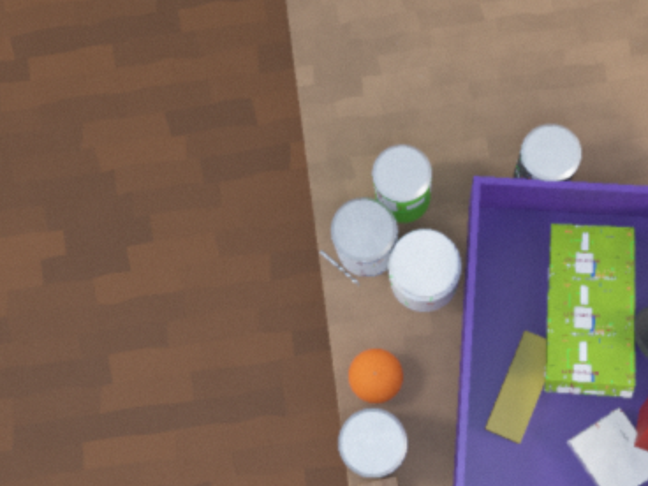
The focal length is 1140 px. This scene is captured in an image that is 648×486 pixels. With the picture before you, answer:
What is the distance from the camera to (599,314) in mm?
1272

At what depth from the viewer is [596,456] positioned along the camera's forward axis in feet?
4.22

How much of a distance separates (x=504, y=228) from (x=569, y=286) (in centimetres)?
12.1

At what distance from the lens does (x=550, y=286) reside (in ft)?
4.25

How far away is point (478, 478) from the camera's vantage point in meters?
1.32

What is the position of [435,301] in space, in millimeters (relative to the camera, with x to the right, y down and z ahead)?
(127, 67, 1292)

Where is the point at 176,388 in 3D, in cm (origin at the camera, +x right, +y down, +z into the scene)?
(-29.6, 29.3, 230.5)

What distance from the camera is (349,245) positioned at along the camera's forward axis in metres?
1.27

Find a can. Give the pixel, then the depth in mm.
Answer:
(365,236), 1276 mm

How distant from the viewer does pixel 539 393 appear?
1309mm

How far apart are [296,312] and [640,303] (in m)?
1.06

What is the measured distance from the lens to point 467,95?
55.60 inches

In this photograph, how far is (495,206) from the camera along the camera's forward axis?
1372 mm
